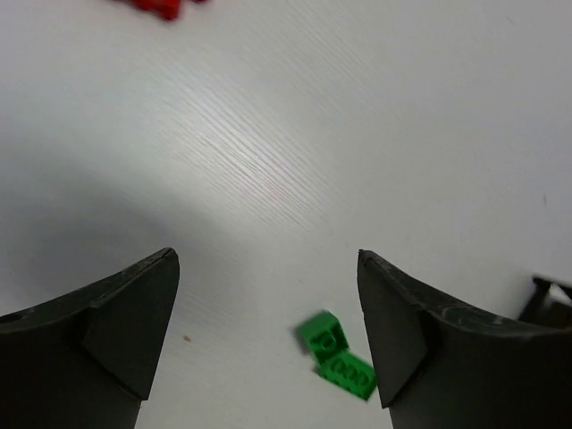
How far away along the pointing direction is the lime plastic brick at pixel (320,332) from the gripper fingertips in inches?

Around 1.2 in forward.

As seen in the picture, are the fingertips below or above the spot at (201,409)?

The fingertips appear above the spot at (201,409) in the picture.

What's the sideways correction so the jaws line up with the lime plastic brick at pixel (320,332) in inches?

It's 1.6 in to the right.

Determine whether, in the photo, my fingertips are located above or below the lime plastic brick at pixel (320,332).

The fingertips appear above the lime plastic brick at pixel (320,332) in the photo.

